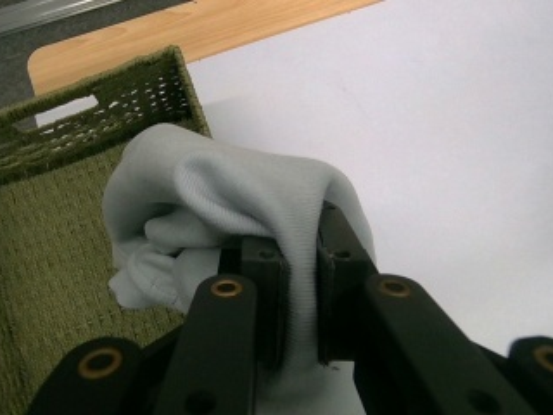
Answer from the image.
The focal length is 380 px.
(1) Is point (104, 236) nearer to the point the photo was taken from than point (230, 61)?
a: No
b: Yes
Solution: b
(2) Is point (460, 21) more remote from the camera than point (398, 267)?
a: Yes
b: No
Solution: a
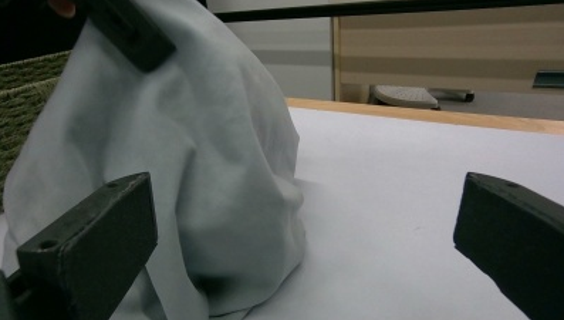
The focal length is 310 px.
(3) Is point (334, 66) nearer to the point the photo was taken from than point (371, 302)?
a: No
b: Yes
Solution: a
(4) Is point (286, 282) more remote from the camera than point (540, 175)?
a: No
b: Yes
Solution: a
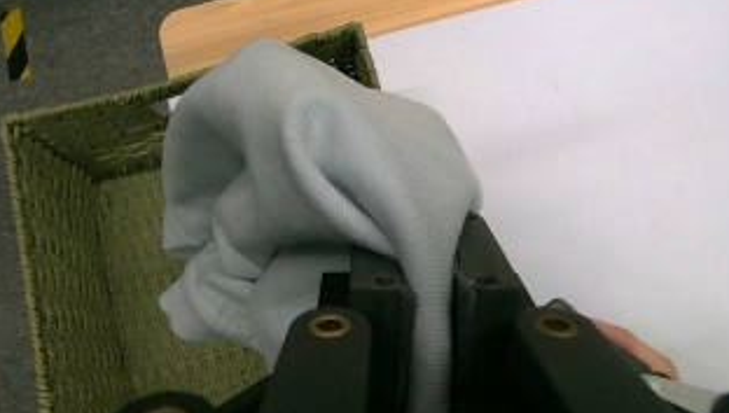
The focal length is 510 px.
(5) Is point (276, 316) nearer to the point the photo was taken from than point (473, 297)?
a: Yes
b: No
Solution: b
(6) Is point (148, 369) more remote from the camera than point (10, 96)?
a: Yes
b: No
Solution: b
